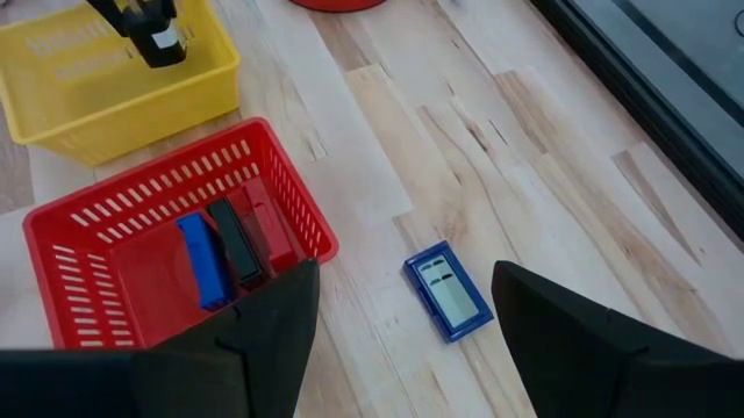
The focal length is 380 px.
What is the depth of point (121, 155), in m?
0.301
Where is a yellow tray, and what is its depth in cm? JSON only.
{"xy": [58, 62], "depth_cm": 30.6}
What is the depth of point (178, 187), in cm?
26.0
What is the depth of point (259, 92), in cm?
33.5
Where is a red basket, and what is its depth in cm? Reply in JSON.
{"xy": [107, 247], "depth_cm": 26.3}
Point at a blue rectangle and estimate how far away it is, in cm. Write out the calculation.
Location: (458, 321)
Edge pixels: (423, 251), (471, 331)
Apparent size = √((471 - 423)² + (331 - 251)²) = 93 px
True size ≈ 6.2 cm
Distance = focal length · true size / apparent size = 380 · 6.2 / 93 = 25.3 cm
